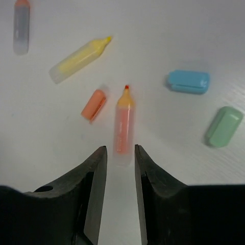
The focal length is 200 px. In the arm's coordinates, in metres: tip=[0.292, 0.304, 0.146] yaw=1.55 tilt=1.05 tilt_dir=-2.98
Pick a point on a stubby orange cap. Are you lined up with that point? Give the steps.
Stubby orange cap: at (94, 105)
Going straight down, the gripper lands at: (150, 151)
Gap right in the picture ≈ -0.065 m
Gap up in the picture ≈ 0.060 m
Picture right, in the arm's axes = (cos(yaw), sin(yaw)) = (cos(1.55), sin(1.55)) = (0.021, 1.000)
Picture up, in the arm's axes = (-sin(yaw), cos(yaw)) = (-1.000, 0.021)
Move = gap right × picture right + gap up × picture up = -0.065 × (0.021, 1.000) + 0.060 × (-1.000, 0.021) = (-0.061, -0.064) m
New position = tip + move = (0.292, 0.304) + (-0.061, -0.064) = (0.231, 0.240) m
Length of the move = √((-0.061)² + (-0.064)²) = 0.088 m
Lined up (within 0.02 m)? 0.088 ≥ 0.02, so no
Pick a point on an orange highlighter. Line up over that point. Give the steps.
Orange highlighter: at (124, 123)
Going straight down, the gripper lands at: (150, 151)
Gap right in the picture ≈ -0.029 m
Gap up in the picture ≈ 0.035 m
Picture right, in the arm's axes = (cos(yaw), sin(yaw)) = (cos(1.55), sin(1.55)) = (0.021, 1.000)
Picture up, in the arm's axes = (-sin(yaw), cos(yaw)) = (-1.000, 0.021)
Move = gap right × picture right + gap up × picture up = -0.029 × (0.021, 1.000) + 0.035 × (-1.000, 0.021) = (-0.036, -0.028) m
New position = tip + move = (0.292, 0.304) + (-0.036, -0.028) = (0.256, 0.276) m
Length of the move = √((-0.036)² + (-0.028)²) = 0.046 m
Already lined up (within 0.02 m)? 0.046 ≥ 0.02, so no
